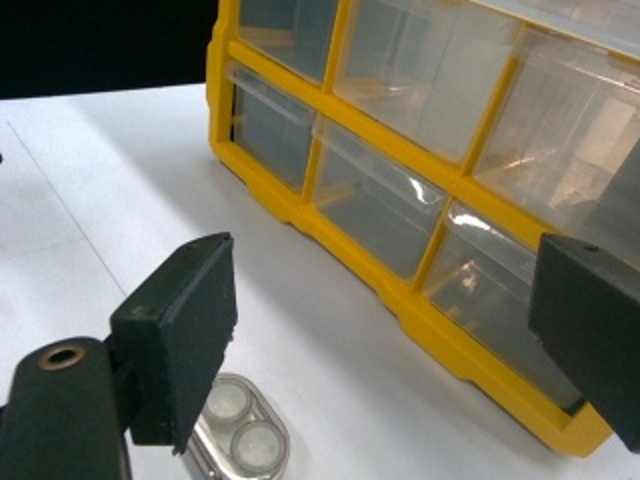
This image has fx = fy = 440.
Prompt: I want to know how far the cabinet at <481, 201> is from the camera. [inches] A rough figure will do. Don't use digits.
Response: Nine inches.

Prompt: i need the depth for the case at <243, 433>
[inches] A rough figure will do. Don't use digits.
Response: Eight inches.

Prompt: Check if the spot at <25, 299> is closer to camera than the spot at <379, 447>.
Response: No.

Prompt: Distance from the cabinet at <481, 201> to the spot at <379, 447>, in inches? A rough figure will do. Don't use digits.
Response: Six inches.

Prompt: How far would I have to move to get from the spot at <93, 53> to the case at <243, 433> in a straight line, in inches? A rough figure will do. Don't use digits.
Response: Forty-four inches.

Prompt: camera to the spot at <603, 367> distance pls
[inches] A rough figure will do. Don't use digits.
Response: Three inches.

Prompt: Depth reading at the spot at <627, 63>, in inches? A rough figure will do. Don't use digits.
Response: Seven inches.

